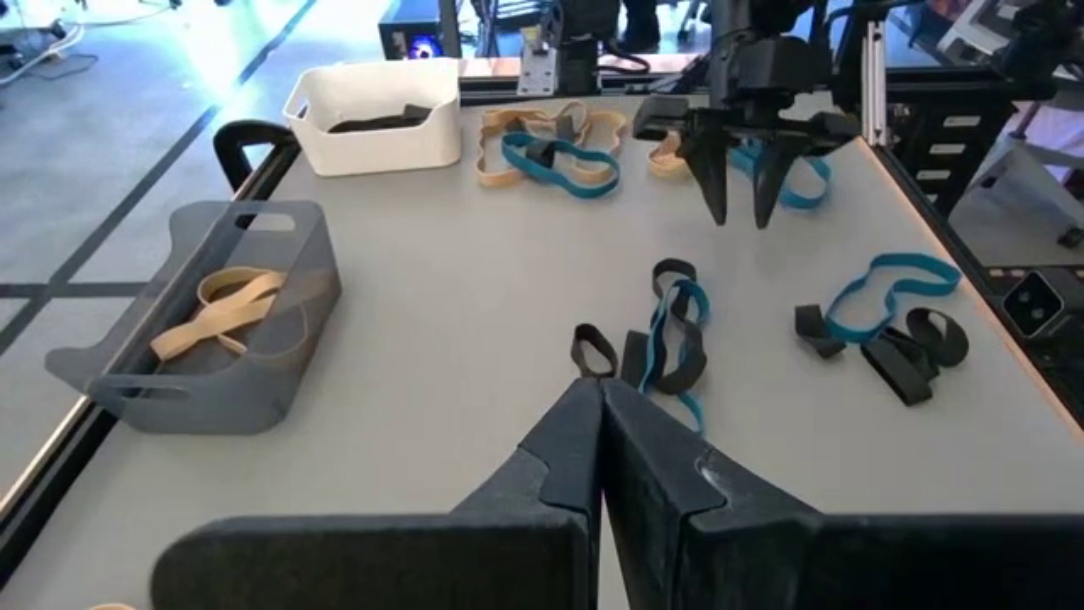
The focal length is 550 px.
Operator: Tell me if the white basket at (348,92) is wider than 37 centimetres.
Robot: no
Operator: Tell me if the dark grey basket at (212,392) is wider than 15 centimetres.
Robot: yes
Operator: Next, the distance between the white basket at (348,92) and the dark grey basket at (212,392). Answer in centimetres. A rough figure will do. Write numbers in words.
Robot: fifty centimetres
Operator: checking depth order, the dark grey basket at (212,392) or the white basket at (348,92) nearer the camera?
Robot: the dark grey basket
